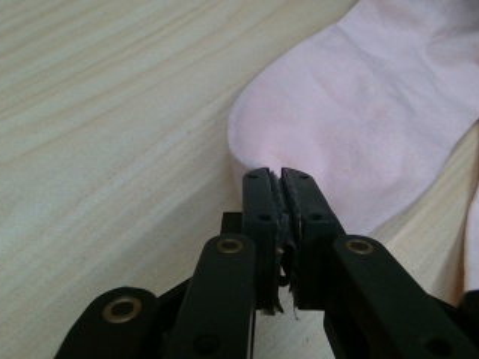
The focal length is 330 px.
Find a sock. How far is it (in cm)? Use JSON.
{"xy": [355, 112], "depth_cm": 13.0}
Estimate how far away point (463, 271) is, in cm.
13.2
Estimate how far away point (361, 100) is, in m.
0.133
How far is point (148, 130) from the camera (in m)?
0.130
